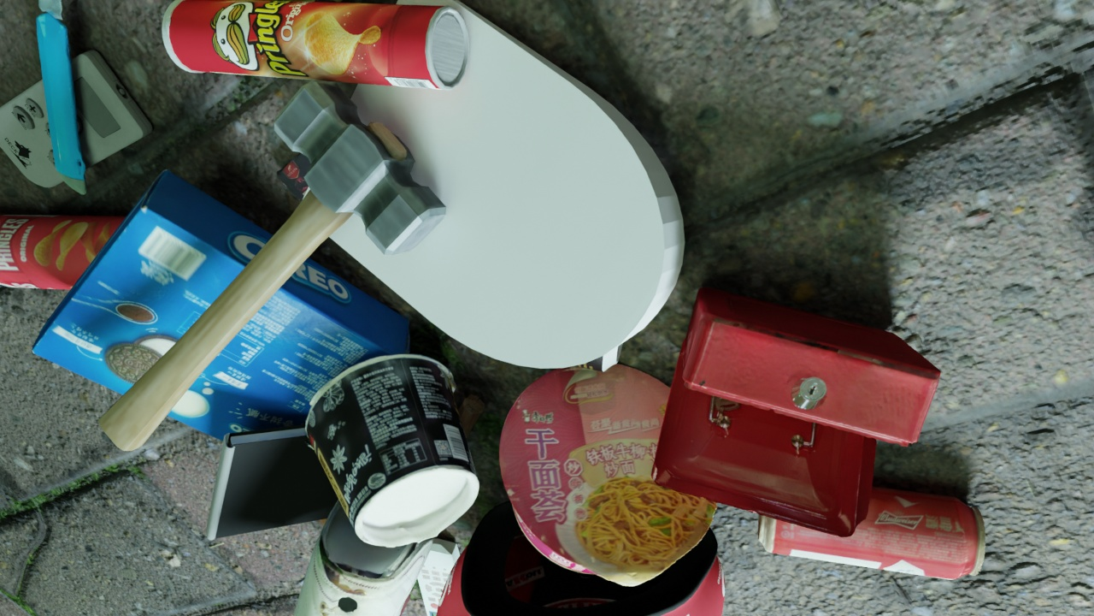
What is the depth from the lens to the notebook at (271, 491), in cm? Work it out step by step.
Edges: (212, 499), (337, 499)
Actual size parallel to the image plane: about 12.1 cm
Size in pixels = 337 - 212 = 125 px
Focal length: about 780 px
Distance = focal length * actual size / size in pixels = 780 * 12.1 / 125 = 75.5 cm
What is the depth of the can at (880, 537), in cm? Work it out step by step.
Edges: (759, 517), (985, 547)
Actual size parallel to the image plane: about 19.1 cm
Size in pixels = sqrt((985 - 759)^2 + (547 - 517)^2) = 228 px
Distance = focal length * actual size / size in pixels = 780 * 19.1 / 228 = 65.3 cm
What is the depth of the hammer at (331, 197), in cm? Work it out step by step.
Edges: (380, 122), (134, 450)
Actual size parallel to the image plane: about 29.3 cm
Size in pixels = sqrt((380 - 134)^2 + (450 - 122)^2) = 410 px
Distance = focal length * actual size / size in pixels = 780 * 29.3 / 410 = 55.7 cm
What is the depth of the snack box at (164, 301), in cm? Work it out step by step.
Edges: (148, 192), (408, 351)
Actual size parallel to the image plane: about 25.9 cm
Size in pixels = sqrt((408 - 148)^2 + (351 - 192)^2) = 305 px
Distance = focal length * actual size / size in pixels = 780 * 25.9 / 305 = 66.2 cm
